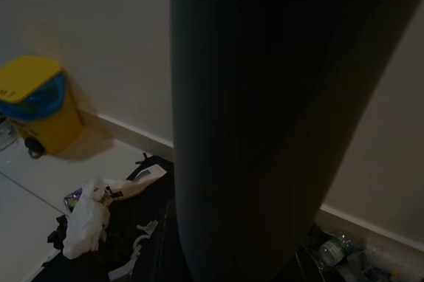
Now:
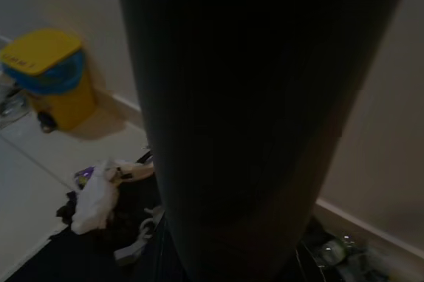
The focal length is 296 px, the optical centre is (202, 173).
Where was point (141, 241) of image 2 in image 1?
[135, 259]
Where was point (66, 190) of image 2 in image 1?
[57, 213]
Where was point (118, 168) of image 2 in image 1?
[107, 187]
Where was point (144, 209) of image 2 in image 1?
[136, 226]
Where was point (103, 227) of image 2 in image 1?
[96, 248]
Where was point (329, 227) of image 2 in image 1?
[326, 227]
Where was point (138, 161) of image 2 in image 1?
[127, 178]
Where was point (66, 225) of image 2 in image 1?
[58, 250]
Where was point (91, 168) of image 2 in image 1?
[80, 190]
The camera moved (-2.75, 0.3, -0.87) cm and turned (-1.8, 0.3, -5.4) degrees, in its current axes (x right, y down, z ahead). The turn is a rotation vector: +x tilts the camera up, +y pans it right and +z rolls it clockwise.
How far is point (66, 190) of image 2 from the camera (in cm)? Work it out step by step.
Match in image 1: (57, 213)
Lens distortion: small
With the camera's turn undone = (57, 213) rotated by (1.8, -0.3, 5.4) degrees = (53, 190)
Disparity in x = 53 - 66 = -13 px
Pixels from centre = 53 - 202 = -149 px
Depth = (focal length * move right - pixels from centre * move ahead) / disparity = (296 * (-2.75) - (-149) * (-0.87)) / (-13) = (-814 - 129.63) / (-13) = -943.63 / (-13) = 72.6 cm
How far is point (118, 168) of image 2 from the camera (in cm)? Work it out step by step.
Match in image 1: (107, 187)
Lens distortion: small
With the camera's turn undone = (107, 187) rotated by (1.8, -0.3, 5.4) degrees = (105, 169)
Disparity in x = 105 - 118 = -13 px
Pixels from centre = 105 - 202 = -97 px
Depth = (focal length * move right - pixels from centre * move ahead) / disparity = (296 * (-2.75) - (-97) * (-0.87)) / (-13) = (-814 - 84.39) / (-13) = -898.39 / (-13) = 69.1 cm
